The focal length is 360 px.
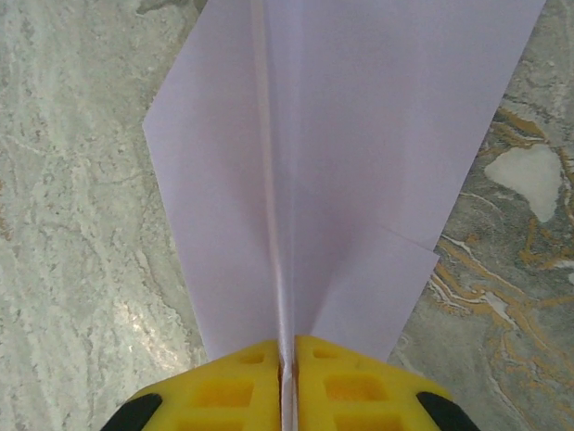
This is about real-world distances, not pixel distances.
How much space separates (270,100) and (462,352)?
0.296ft

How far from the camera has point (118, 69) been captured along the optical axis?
12.3cm

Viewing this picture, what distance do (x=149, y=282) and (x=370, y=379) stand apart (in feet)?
0.24

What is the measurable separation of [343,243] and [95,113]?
3.67 inches

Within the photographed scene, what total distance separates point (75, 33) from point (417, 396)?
0.495 ft

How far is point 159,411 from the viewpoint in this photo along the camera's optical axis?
5.8cm

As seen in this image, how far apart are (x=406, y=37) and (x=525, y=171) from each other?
51 mm

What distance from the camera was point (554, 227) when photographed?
0.10 m

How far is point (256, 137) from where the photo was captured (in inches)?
4.34

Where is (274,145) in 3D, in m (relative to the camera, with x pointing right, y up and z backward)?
(-0.004, 0.021, -0.109)

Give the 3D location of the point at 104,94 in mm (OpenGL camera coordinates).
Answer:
(-62, 41, -122)

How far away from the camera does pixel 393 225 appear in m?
0.10

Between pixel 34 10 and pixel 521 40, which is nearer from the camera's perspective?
pixel 521 40

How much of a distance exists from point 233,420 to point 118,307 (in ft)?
0.23

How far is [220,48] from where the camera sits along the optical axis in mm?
117

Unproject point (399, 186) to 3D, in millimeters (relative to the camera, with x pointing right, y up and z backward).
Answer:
(32, 8, -103)

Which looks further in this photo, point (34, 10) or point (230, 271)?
point (34, 10)

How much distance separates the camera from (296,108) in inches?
4.32

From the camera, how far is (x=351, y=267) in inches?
4.01

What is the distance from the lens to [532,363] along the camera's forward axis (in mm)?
94
